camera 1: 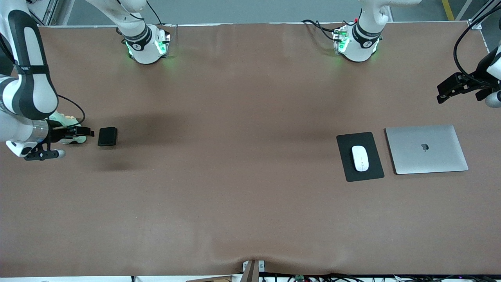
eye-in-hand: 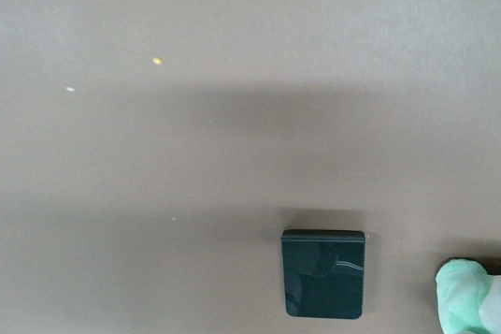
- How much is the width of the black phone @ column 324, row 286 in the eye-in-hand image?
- Around 2.8 inches
